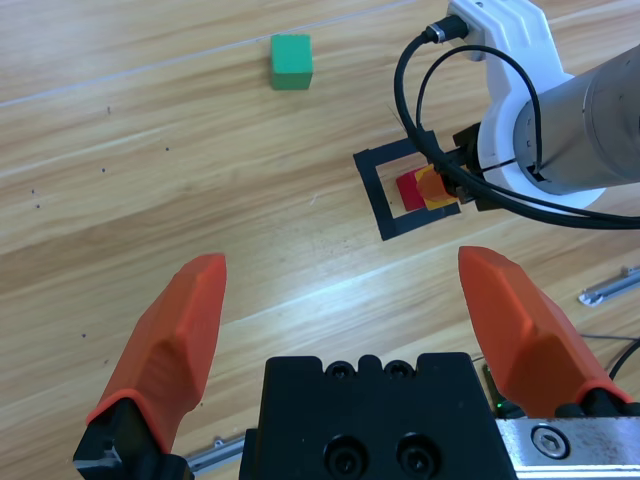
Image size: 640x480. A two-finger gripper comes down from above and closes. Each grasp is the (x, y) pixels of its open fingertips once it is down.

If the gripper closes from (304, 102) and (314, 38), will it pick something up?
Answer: Yes

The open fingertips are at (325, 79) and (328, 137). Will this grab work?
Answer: No

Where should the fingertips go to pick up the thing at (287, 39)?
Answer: [[260, 68], [318, 68]]

